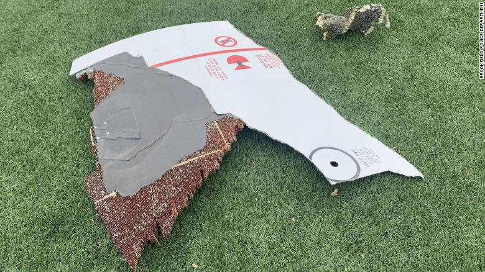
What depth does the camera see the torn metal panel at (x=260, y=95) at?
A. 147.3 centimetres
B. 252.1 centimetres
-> A. 147.3 centimetres
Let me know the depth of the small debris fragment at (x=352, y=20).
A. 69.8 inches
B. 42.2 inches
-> A. 69.8 inches
